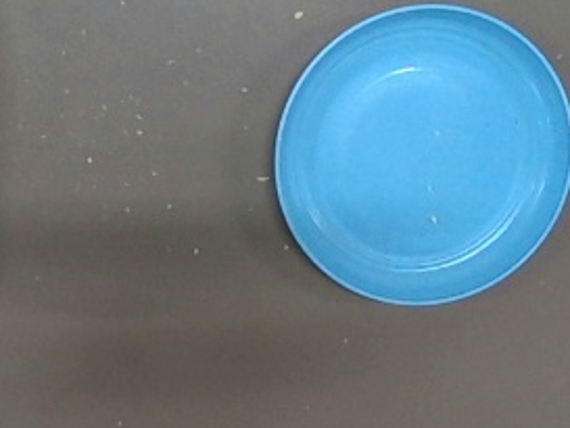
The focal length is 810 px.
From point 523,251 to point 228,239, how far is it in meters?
0.200

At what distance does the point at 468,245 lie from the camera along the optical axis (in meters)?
0.569

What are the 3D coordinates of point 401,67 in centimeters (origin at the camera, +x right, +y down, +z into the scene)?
(7.6, -9.6, 54.1)

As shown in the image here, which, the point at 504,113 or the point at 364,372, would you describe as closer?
the point at 504,113

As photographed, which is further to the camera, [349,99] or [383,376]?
[383,376]

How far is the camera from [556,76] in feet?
1.750

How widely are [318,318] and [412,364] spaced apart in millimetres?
78

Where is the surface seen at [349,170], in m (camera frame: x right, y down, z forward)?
(0.043, -0.029, 0.552)

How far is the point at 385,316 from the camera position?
0.582 metres

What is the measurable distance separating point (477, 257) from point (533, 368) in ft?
0.334

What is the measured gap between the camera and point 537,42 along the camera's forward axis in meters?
0.554

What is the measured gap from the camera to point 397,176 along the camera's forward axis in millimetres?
557

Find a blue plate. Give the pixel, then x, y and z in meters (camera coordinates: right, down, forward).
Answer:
[424,155], at (0.094, -0.039, 0.556)

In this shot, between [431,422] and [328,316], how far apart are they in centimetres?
11.4

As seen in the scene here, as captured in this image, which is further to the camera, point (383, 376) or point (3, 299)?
point (383, 376)

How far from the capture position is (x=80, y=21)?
521 millimetres

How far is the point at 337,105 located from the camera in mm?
543

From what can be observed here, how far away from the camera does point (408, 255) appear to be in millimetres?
567
